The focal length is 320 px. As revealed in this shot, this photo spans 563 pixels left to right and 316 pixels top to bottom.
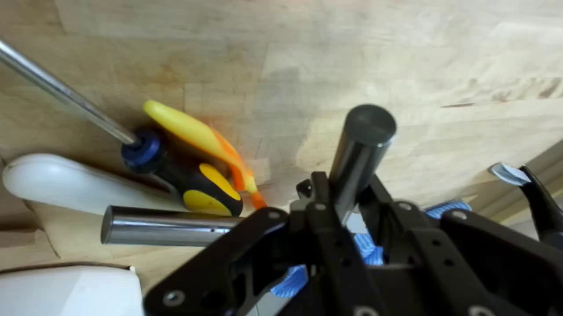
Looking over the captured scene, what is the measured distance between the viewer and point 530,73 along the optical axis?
23.1 centimetres

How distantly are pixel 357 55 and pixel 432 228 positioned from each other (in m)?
0.096

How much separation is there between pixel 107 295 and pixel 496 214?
0.870 meters

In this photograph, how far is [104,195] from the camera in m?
0.164

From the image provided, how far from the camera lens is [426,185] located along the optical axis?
14.96 inches

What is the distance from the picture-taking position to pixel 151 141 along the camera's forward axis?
0.152 meters

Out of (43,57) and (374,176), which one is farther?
(374,176)

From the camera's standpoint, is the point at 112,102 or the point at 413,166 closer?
the point at 112,102

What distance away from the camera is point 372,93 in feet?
0.642

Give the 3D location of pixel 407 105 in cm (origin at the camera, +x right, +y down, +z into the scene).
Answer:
(8.4, -3.7, 21.8)

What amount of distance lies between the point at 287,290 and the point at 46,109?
0.447 m

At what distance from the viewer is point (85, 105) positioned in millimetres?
132

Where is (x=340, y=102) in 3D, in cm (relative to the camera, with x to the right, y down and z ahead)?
(3.4, -3.4, 19.4)

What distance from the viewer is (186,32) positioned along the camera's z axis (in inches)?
4.91

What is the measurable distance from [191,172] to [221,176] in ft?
0.078

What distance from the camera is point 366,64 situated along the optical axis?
0.565 feet

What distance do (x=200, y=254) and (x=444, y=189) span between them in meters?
0.395

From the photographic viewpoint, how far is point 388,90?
0.198m

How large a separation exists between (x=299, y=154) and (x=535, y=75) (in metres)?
0.182

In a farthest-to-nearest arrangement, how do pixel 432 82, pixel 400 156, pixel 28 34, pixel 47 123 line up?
pixel 400 156
pixel 432 82
pixel 47 123
pixel 28 34

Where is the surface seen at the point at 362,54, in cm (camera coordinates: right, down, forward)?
(4.0, -5.4, 16.5)

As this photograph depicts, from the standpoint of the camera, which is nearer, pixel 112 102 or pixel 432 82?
pixel 112 102

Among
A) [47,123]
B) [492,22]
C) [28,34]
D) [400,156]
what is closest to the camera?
[28,34]
